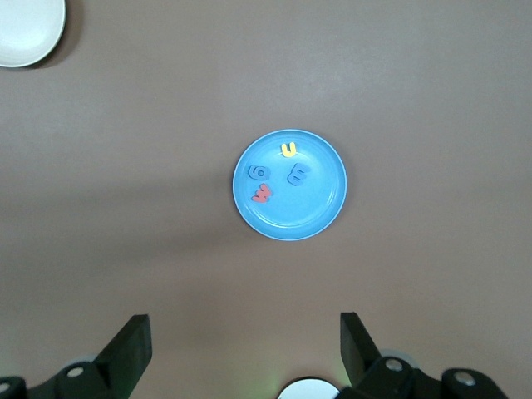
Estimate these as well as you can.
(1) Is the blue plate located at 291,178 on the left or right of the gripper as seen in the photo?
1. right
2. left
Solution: 1
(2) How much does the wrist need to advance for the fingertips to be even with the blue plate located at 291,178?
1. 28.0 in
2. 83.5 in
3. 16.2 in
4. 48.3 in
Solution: 3
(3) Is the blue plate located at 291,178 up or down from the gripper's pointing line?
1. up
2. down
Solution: 1
